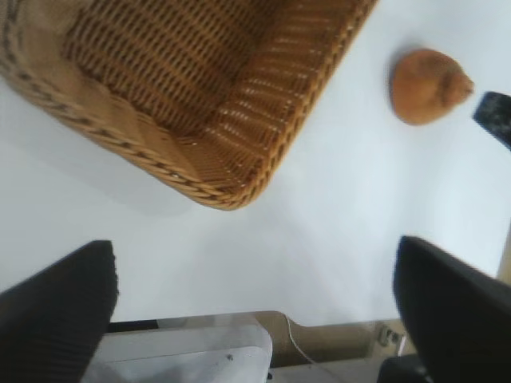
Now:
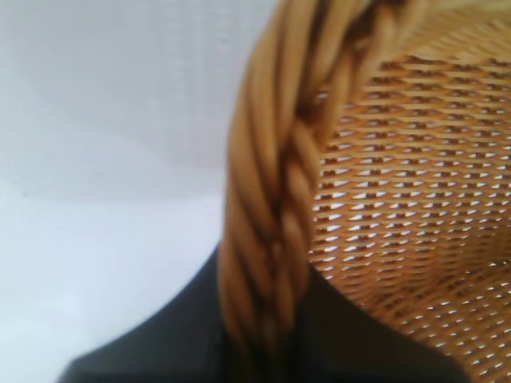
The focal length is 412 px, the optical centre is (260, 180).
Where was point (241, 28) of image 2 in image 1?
out of view
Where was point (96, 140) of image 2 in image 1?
out of view
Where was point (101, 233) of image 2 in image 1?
out of view
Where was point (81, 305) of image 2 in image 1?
out of view
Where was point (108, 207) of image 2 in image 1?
out of view
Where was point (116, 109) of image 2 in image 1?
out of view
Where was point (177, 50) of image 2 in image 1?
out of view
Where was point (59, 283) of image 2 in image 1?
out of view
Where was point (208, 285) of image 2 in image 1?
on the gripper
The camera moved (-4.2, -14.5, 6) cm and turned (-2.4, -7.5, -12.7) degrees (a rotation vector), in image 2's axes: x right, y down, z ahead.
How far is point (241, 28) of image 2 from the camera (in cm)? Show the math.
Match in image 1: out of view, so can't triangulate
Estimated depth ≈ 22.4 cm
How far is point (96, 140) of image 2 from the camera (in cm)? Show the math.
Match in image 1: out of view, so can't triangulate
Estimated depth ≈ 21.9 cm
